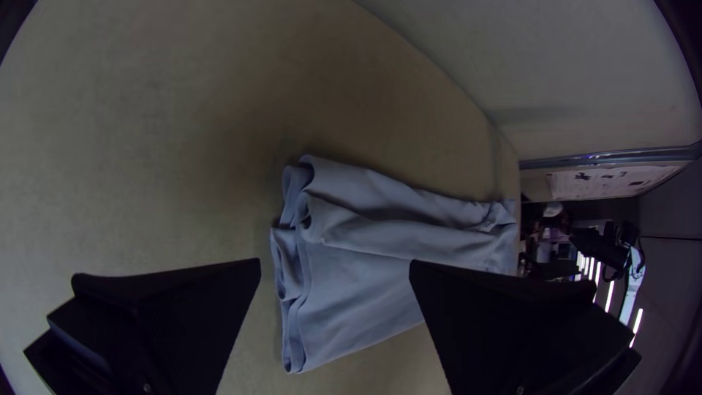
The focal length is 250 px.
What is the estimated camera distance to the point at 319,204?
199 millimetres

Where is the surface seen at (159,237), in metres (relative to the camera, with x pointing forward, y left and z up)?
(0.135, 0.114, -0.024)

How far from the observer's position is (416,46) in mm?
353

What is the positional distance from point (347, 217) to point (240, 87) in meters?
0.140

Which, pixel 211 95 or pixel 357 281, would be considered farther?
pixel 357 281

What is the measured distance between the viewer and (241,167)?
0.173 metres

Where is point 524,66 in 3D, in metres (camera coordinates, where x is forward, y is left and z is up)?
(0.323, -0.356, 0.253)

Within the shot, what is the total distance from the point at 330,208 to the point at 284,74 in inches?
4.83

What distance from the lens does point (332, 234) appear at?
206mm

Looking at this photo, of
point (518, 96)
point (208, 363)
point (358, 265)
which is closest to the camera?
point (208, 363)

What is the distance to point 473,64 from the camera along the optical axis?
0.365 m

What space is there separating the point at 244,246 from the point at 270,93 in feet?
0.400

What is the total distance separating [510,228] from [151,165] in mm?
626

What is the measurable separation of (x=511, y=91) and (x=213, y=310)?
61.3cm

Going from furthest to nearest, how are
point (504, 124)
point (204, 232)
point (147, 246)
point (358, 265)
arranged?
point (504, 124) → point (358, 265) → point (204, 232) → point (147, 246)

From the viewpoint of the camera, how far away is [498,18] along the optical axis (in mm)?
240

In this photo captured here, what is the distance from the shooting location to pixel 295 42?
0.205m

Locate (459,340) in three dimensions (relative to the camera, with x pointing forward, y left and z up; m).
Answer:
(0.065, -0.040, -0.045)

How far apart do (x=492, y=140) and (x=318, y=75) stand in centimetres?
54.8

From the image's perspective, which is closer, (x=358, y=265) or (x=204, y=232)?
(x=204, y=232)

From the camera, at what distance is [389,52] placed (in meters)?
0.295

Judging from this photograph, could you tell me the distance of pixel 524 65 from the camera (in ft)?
1.054

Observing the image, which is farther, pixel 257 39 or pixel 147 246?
pixel 257 39
